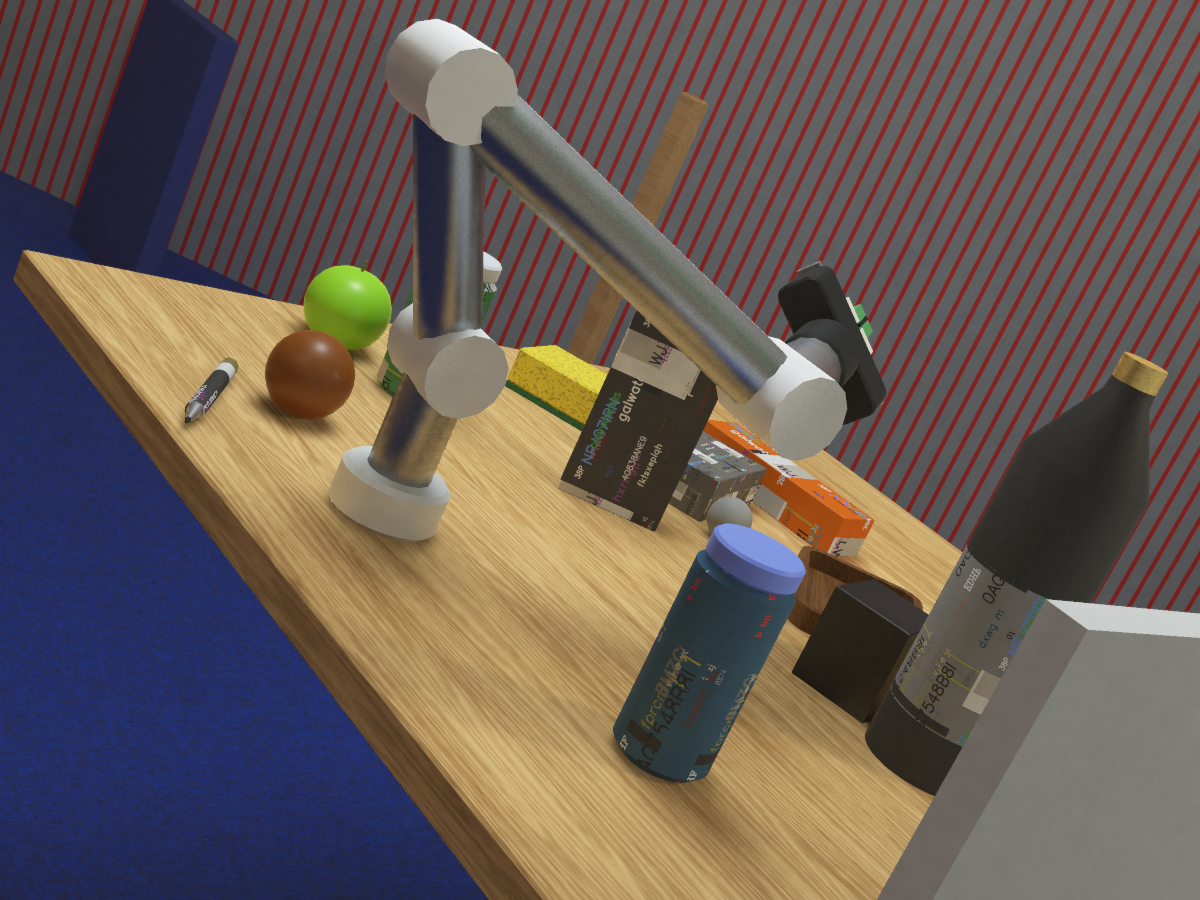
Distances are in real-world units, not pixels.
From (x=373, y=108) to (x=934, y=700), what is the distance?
302.1 centimetres

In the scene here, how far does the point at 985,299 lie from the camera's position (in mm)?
3731

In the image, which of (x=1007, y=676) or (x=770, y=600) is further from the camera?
(x=770, y=600)

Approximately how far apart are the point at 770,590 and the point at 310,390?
0.44 meters

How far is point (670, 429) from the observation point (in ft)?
4.28

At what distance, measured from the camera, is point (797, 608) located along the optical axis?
1.27 metres

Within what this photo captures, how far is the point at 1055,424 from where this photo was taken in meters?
1.05

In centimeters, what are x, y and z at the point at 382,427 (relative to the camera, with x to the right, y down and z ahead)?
(-14.6, -1.5, 109.9)

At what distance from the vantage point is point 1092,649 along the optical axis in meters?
0.59

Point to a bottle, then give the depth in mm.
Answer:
(1020, 565), 1038 mm

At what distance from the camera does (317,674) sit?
94.4 cm

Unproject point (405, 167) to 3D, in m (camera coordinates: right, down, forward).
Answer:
(-0.459, -0.667, 3.857)

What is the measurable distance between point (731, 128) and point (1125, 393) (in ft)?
9.13

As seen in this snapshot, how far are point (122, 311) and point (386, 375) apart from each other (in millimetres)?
218

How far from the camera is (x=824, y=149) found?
3703 mm

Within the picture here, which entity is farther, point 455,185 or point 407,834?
point 407,834

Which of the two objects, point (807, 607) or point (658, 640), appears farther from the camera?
point (807, 607)

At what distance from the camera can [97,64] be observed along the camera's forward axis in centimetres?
390.7
